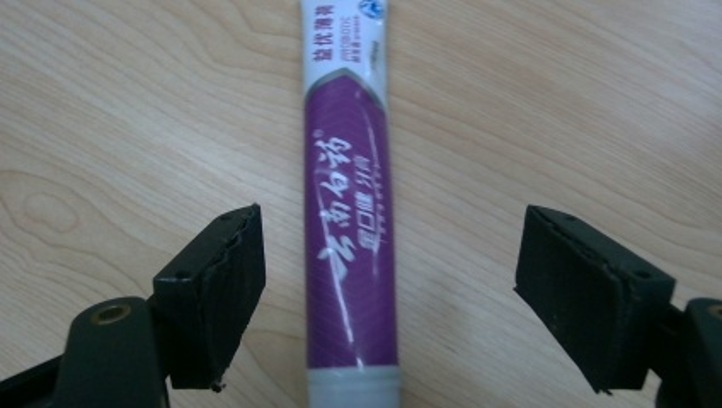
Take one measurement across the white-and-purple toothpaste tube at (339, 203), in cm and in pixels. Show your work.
Real size ~ 3.0 cm
Edges: (306, 205), (391, 202)
Apparent size = sqrt((391 - 306)**2 + (205 - 202)**2) = 85 px
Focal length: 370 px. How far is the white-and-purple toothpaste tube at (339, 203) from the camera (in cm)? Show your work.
Distance from the camera = focal length * real size / apparent size = 370 * 3.0 / 85 = 13.1 cm
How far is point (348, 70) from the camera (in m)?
0.152
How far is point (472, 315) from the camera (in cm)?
14.1
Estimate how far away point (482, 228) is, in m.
0.152
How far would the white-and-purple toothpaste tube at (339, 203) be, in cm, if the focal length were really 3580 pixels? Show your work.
Distance from the camera = focal length * real size / apparent size = 3580 * 3.0 / 85 = 126.4 cm
